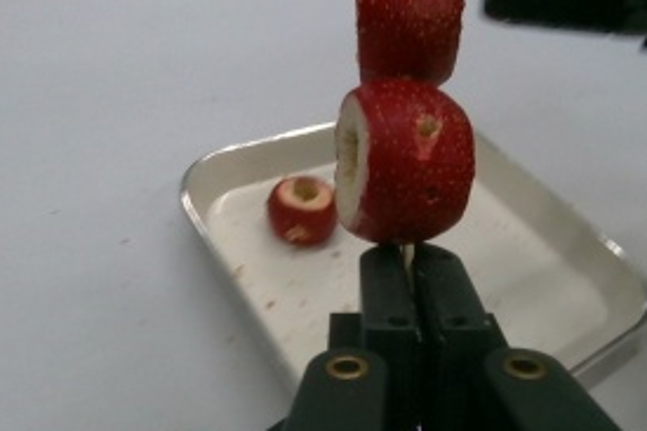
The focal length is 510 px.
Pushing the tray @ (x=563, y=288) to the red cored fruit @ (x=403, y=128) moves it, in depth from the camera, closer
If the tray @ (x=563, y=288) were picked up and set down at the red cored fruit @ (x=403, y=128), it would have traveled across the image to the left.
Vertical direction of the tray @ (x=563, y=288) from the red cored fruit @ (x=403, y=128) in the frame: down
